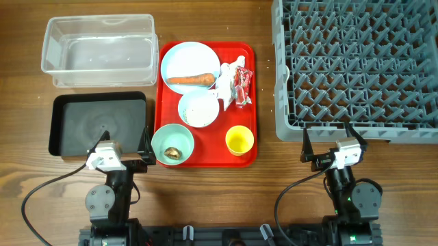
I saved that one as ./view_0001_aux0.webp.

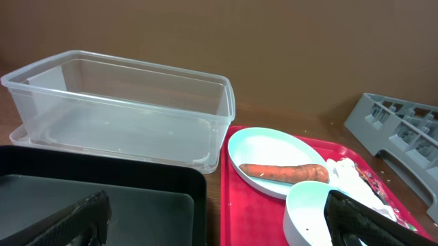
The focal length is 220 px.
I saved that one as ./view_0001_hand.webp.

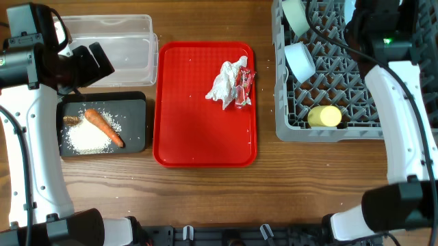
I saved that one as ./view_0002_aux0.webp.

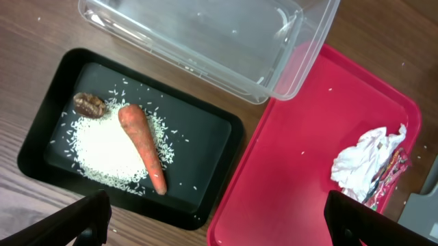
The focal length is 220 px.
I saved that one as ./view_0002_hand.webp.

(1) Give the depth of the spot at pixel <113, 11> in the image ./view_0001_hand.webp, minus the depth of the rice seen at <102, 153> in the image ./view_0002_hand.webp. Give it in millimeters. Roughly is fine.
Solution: 178 mm.
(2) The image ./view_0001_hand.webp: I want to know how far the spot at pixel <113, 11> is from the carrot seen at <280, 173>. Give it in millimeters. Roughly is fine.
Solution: 510 mm.
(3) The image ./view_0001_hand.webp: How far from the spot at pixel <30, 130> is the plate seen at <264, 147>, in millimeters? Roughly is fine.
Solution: 386 mm.
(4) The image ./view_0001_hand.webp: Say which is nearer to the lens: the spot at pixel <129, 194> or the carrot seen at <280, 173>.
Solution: The spot at pixel <129, 194>.
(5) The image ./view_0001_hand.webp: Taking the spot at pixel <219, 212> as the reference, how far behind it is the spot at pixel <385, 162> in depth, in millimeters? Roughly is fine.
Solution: 203 mm.
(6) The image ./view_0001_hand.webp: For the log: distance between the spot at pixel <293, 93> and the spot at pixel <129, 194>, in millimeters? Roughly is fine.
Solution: 492 mm.
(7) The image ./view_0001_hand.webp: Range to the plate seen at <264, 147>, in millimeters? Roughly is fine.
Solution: 440 mm.
